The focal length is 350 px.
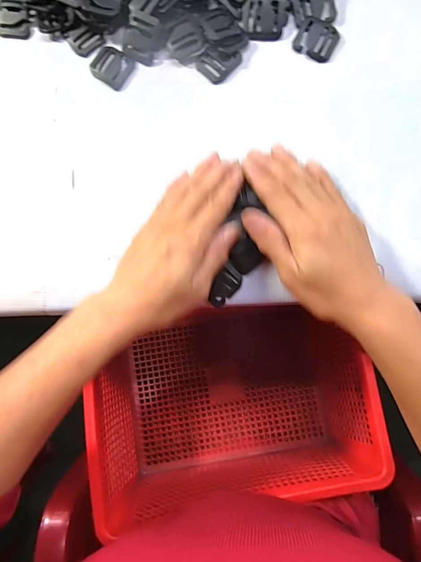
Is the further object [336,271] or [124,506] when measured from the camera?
[124,506]

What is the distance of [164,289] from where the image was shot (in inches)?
9.73

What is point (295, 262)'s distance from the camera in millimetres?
248

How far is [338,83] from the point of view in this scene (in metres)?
0.300

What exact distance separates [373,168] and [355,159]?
17 mm

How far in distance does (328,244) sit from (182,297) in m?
0.110

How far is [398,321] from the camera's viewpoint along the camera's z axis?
0.238 metres

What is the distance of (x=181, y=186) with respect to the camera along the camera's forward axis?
0.280 meters

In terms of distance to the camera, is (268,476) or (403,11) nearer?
(403,11)

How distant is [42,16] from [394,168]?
34.0 cm

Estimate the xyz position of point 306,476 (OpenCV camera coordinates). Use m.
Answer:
(0.100, 0.205, 0.366)

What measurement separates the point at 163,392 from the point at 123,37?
389mm

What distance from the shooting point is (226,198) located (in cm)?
27.3

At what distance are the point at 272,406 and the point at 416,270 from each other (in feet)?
0.850

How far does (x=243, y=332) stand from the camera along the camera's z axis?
1.528 feet

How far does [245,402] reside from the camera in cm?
45.9

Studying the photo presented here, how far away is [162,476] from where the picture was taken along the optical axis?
0.425m

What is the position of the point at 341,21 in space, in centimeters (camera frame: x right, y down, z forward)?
(11.3, -22.4, 30.1)

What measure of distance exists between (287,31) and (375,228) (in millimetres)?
187

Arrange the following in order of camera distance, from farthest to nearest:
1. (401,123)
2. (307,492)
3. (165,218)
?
(307,492) > (401,123) > (165,218)

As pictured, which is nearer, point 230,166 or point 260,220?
point 260,220

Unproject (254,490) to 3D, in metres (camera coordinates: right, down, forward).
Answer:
(0.045, 0.215, 0.359)

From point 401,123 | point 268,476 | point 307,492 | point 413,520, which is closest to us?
point 401,123
